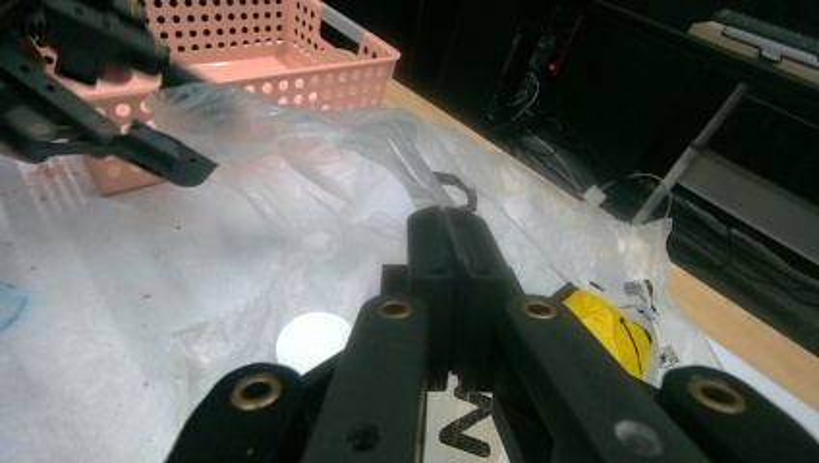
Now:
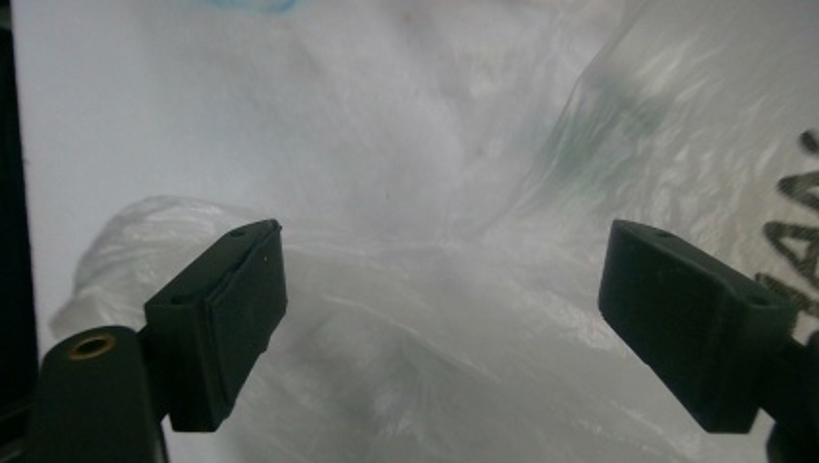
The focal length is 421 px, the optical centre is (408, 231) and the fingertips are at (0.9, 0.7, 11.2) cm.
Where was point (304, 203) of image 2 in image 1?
out of view
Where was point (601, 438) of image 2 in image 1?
out of view
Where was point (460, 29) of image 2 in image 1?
[206, 290]
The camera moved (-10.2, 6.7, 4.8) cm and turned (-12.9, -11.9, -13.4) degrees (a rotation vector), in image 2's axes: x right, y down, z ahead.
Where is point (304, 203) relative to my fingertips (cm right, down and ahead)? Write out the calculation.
Same point in image 1: out of view, so can't triangulate
Depth ≈ 16.5 cm
Right of the camera = (x - centre x) × depth / focal length = (304 - 408) × 16.5 / 421 = -4.1 cm
Down from the camera = (y - centre y) × depth / focal length = (203 - 231) × 16.5 / 421 = -1.1 cm
Offset = (right, down, depth) - fingertips = (-4.1, -1.1, 16.5) - (0.9, 0.7, 11.2) = (-5.0, -1.8, 5.3) cm
Would closing now pinch that exact spot? no
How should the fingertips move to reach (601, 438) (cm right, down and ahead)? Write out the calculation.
Same point in image 1: out of view, so can't triangulate
Depth ≈ 14.0 cm
Right of the camera = (x - centre x) × depth / focal length = (601 - 408) × 14.0 / 421 = 6.4 cm
Down from the camera = (y - centre y) × depth / focal length = (438 - 231) × 14.0 / 421 = 6.9 cm
Offset = (right, down, depth) - fingertips = (6.4, 6.9, 14.0) - (0.9, 0.7, 11.2) = (5.5, 6.2, 2.8) cm
Would closing now pinch that exact spot? no
